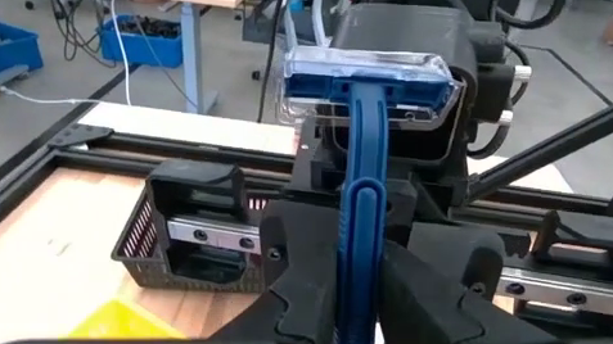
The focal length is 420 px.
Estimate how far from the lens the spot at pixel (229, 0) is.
161.4 cm.
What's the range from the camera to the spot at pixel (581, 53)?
402.5 cm.
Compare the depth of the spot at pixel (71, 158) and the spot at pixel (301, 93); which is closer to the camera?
The spot at pixel (301, 93).
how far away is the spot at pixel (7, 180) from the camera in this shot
47.6 cm.
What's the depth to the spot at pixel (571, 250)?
14.3 cm.
